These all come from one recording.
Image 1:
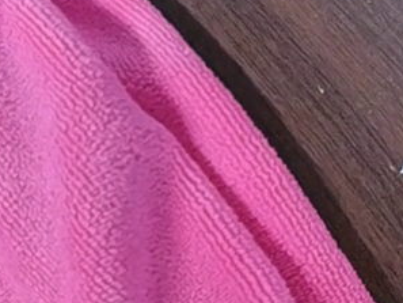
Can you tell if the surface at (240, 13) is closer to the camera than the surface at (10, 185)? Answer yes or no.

No

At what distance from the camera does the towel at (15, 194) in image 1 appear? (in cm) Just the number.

9.1

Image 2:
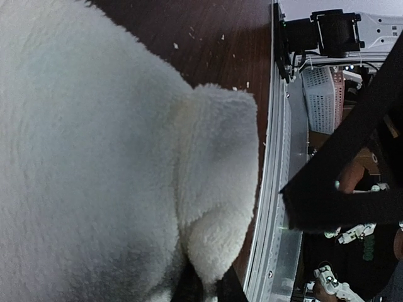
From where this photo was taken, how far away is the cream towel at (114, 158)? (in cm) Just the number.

5.9

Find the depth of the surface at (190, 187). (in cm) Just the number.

7.8

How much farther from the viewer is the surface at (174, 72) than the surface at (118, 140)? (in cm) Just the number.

3.1

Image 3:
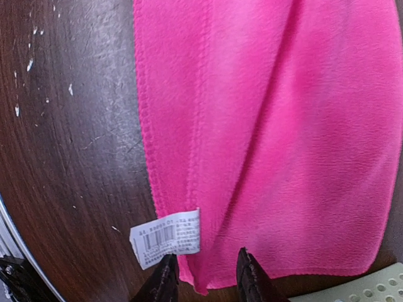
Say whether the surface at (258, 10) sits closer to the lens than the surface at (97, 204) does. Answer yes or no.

Yes

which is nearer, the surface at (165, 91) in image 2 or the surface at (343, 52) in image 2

surface at (165, 91) in image 2

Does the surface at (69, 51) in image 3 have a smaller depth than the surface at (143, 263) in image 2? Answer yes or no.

No

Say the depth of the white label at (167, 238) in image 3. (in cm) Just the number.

9.0

